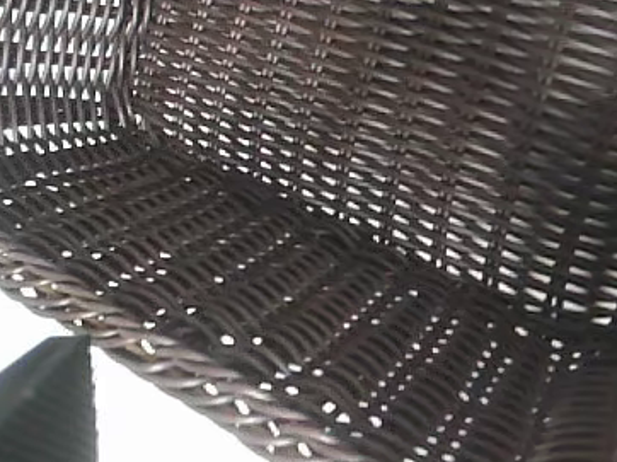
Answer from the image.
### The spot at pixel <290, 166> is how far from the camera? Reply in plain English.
The depth is 32.6 cm.

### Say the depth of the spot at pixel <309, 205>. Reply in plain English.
The spot at pixel <309, 205> sits about 31.7 cm away.

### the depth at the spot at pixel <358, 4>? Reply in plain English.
The depth is 31.5 cm.

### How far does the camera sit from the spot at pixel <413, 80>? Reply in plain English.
Somewhere near 30.3 cm.

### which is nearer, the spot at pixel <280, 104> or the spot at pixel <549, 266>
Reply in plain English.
Closer: the spot at pixel <549, 266>

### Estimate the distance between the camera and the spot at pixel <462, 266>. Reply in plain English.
Roughly 28.8 cm.

